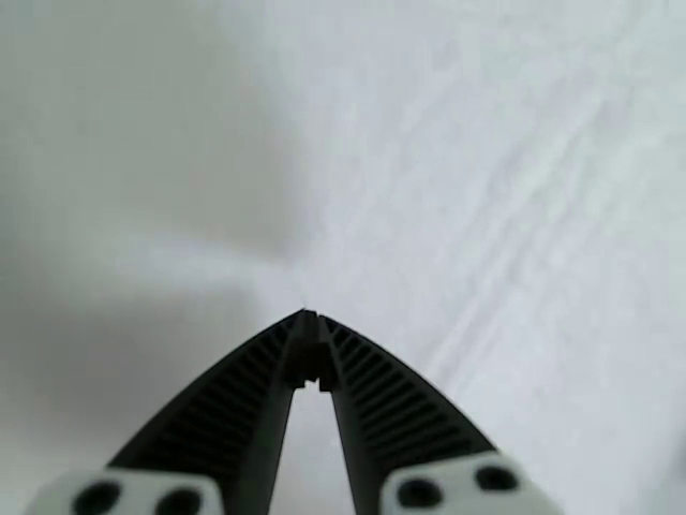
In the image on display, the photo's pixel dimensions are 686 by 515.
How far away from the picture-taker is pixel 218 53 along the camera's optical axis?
0.122 metres

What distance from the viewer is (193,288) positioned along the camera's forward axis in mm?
143

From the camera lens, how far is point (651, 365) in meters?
0.148

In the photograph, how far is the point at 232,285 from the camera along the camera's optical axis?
14.2 cm

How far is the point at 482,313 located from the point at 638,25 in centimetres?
8.3

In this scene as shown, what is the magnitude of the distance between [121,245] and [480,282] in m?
0.104

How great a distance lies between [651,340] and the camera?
5.71 inches

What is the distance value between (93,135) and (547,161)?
0.121 meters

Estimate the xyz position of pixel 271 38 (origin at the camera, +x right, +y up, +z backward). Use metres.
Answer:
(-0.018, 0.055, -0.121)

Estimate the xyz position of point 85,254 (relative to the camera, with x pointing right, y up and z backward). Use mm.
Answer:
(-74, 1, -141)

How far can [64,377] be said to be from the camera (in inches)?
6.05

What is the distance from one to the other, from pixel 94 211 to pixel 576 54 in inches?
5.26

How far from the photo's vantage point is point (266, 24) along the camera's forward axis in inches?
4.71

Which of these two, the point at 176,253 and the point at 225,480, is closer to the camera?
the point at 225,480

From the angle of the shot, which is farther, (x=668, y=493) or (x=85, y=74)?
(x=668, y=493)

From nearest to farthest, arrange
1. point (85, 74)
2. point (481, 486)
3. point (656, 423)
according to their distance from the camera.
point (481, 486) → point (85, 74) → point (656, 423)

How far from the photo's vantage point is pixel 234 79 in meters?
0.124

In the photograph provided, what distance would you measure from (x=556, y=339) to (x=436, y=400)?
6.8 centimetres

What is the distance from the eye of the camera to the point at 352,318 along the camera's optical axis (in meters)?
0.145

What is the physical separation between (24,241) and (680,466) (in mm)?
217

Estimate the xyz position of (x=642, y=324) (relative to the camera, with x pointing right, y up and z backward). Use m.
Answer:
(0.088, -0.019, -0.143)

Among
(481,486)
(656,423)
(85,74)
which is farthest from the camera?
(656,423)

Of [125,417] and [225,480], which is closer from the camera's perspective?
[225,480]
